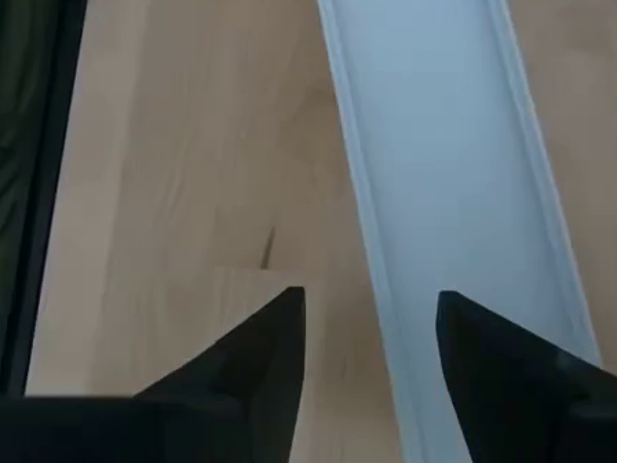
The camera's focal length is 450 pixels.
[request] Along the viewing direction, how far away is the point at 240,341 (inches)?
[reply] Approximately 3.1in.
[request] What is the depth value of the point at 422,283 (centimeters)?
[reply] Approximately 12.9cm.
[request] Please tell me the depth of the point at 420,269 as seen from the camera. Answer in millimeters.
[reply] Approximately 130mm.
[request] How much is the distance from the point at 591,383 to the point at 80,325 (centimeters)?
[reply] Approximately 17.2cm.
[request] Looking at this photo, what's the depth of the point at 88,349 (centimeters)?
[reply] Approximately 17.3cm.
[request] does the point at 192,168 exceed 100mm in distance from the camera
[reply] Yes.
